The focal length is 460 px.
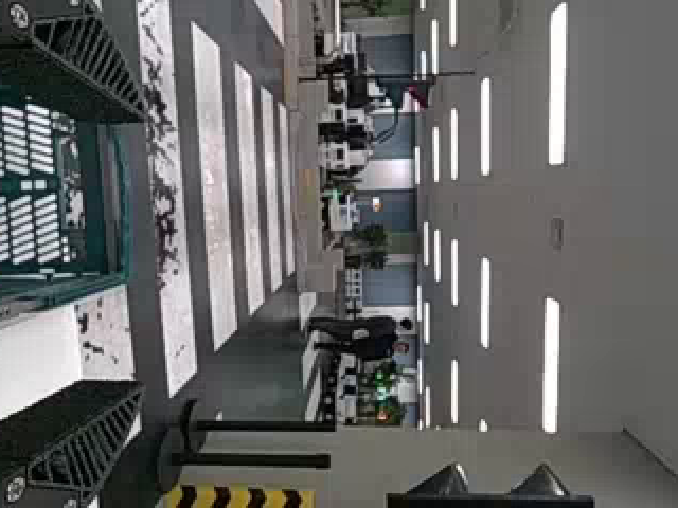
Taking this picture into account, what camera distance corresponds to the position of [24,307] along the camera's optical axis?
309 millimetres

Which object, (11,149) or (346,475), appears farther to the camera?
(346,475)

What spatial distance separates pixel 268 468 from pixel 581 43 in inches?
143.30

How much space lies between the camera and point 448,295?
9.305 m

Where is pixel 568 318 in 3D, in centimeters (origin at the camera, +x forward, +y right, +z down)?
(376.8, 183.7, 51.9)

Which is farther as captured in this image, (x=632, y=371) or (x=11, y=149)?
(x=632, y=371)

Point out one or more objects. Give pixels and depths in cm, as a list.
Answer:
- crate (104,278): 40.2 cm

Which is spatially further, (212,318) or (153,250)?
(212,318)

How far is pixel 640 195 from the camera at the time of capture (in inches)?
108.32

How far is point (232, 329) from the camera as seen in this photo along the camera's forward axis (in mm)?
3613

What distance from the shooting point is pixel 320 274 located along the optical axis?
689.1 cm

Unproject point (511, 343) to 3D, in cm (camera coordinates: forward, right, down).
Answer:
(528.6, 194.1, 101.9)

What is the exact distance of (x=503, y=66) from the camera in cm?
540.8

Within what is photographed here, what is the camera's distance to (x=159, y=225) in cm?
241.9

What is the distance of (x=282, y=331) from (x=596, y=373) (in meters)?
3.339

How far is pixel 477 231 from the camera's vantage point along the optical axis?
6802 millimetres

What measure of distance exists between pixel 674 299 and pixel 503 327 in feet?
10.441

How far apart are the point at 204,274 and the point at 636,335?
8.888 ft
